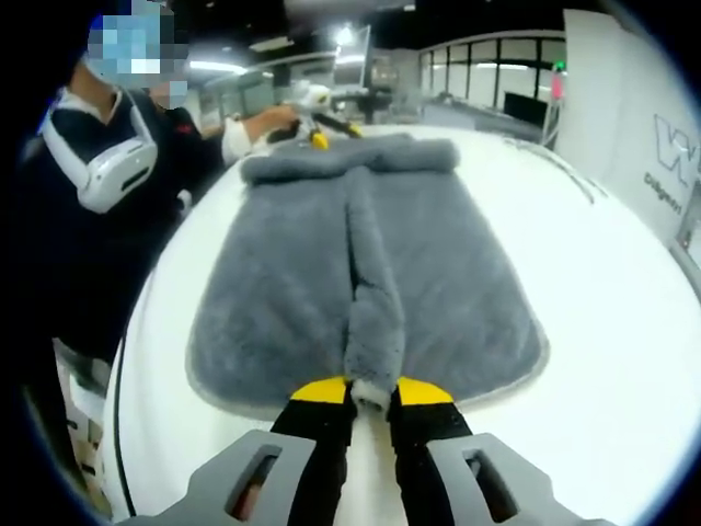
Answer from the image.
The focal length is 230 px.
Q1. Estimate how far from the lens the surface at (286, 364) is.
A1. 0.119 metres

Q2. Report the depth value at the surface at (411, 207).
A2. 0.226 metres

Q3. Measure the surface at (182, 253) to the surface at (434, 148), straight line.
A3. 0.377 metres

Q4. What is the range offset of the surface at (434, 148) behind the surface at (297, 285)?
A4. 0.149 metres

